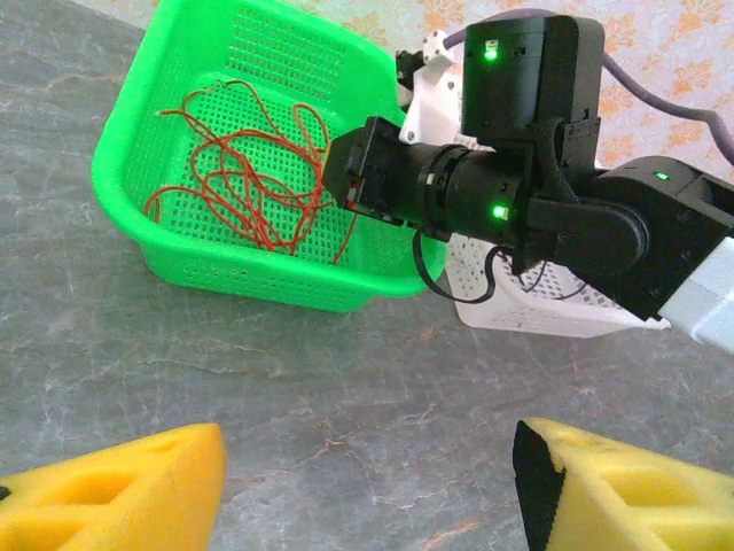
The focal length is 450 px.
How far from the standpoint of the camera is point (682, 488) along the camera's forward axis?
0.212 ft

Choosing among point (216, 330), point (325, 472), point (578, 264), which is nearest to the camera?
point (578, 264)

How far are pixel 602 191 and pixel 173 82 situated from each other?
0.391 metres

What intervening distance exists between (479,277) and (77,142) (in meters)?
0.387

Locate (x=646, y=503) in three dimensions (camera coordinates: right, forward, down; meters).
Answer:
(0.045, 0.070, 0.036)

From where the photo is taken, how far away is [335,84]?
567 millimetres

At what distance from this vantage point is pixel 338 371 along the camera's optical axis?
38.3cm

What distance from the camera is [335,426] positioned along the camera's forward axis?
0.354 m

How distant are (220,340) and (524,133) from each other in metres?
0.262

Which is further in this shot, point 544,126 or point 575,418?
point 575,418

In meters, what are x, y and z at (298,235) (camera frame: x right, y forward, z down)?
(-0.061, 0.441, -0.040)

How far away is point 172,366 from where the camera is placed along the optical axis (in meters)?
0.328

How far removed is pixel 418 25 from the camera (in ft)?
1.796

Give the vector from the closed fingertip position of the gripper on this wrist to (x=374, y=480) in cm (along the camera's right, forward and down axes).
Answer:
(0.9, 24.8, 12.0)

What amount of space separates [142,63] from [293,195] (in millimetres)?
173

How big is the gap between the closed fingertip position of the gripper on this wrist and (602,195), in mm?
183

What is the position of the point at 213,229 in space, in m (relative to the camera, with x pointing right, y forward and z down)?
(-0.133, 0.406, -0.043)

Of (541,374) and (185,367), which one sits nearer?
(185,367)

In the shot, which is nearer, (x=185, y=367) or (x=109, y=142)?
(x=109, y=142)

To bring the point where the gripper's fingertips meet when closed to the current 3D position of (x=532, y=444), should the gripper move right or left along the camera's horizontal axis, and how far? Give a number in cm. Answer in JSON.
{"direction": "right", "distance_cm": 3.0}

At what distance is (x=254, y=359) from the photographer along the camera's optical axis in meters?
0.357

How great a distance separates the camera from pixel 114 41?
50.3 centimetres

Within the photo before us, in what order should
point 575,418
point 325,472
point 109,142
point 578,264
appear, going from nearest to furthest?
point 578,264, point 109,142, point 325,472, point 575,418

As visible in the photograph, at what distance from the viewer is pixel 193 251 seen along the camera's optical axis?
0.278m

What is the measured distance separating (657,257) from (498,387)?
26.9cm

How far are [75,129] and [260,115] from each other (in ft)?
0.630

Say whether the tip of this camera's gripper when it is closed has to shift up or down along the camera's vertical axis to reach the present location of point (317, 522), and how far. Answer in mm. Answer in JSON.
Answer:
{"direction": "down", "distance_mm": 134}
